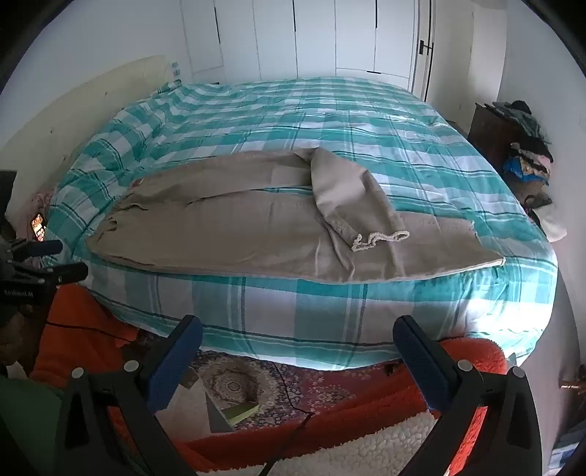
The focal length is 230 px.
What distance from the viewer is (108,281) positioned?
36.7 cm

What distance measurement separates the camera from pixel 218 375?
2.177ft

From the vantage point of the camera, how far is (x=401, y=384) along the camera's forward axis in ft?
0.695

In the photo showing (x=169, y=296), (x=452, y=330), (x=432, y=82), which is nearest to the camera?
(x=452, y=330)

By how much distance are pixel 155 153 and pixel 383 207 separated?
2.880 ft

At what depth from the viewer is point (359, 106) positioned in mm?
853

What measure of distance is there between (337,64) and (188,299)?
247.4 centimetres

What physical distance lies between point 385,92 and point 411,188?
109.4 cm

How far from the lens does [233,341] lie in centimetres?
35.2

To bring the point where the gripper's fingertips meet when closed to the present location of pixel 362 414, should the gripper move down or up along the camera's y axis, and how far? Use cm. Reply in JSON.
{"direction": "down", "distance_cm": 12.4}

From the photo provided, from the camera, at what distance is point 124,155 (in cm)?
66.5

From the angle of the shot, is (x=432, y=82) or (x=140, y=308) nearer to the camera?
(x=140, y=308)

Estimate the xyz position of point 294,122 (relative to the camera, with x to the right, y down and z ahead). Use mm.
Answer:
(-4, -483, 749)

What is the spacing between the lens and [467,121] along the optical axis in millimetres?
2023

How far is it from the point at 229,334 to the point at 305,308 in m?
0.137

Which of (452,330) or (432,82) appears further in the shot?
(432,82)

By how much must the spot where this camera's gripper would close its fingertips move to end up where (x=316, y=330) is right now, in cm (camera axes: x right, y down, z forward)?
(3.1, 8.1, 18.8)

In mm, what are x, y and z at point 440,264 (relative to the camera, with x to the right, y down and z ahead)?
(230, 21, 305)

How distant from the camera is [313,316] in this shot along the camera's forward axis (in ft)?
1.028

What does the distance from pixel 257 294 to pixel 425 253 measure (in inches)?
10.93

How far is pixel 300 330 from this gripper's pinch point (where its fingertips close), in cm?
20.9

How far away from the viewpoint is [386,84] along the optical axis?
4.244 feet

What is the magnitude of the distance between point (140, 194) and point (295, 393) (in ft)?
2.492

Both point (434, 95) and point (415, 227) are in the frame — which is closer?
point (415, 227)

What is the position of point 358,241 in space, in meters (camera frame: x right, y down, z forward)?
(0.097, -0.015, 0.340)

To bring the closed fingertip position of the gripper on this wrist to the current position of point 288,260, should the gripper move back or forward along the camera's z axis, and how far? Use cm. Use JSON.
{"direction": "forward", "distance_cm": 19.8}

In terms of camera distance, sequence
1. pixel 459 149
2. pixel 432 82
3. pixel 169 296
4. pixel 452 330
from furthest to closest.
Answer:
pixel 432 82 → pixel 459 149 → pixel 169 296 → pixel 452 330
